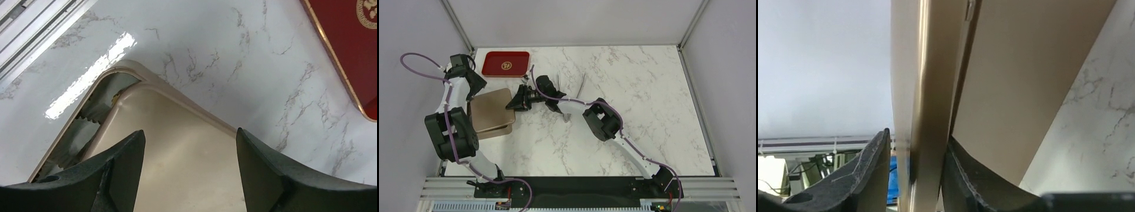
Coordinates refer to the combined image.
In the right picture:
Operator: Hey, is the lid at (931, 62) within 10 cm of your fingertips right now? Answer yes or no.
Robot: yes
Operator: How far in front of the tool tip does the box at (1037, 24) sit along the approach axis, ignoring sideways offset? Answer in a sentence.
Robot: The gripper's remaining advance to be level with the box at (1037, 24) is 14 mm.
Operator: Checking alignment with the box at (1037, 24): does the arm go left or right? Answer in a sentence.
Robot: Horizontally, the box at (1037, 24) is offset from the gripper to the right.
